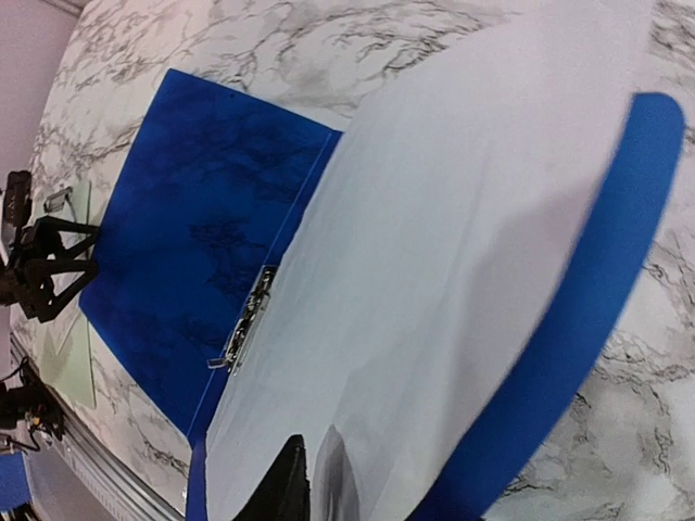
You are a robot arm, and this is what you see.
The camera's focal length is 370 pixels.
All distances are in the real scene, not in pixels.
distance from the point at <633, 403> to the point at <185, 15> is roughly 23 inches
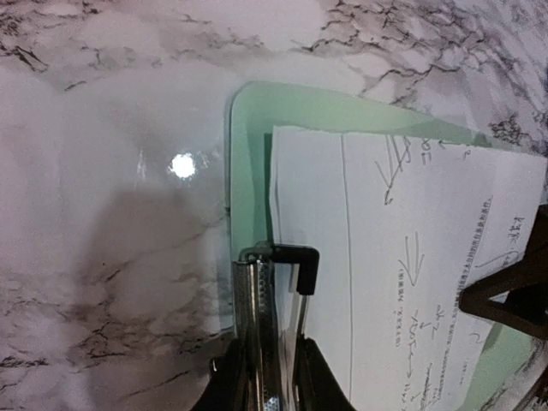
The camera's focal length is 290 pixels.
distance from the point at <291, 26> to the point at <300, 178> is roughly 3 inches
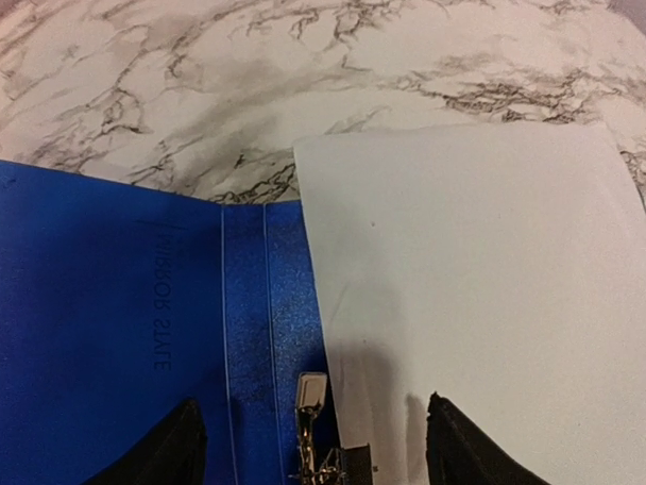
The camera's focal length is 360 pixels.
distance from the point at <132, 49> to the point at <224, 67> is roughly 3 inches
